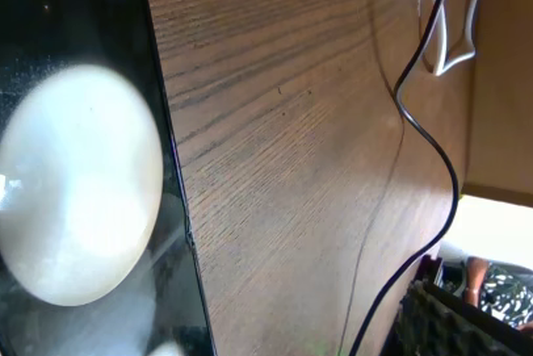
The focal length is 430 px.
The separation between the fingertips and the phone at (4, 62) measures 6.4 cm.
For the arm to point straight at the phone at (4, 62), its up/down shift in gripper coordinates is 5.2 cm up.
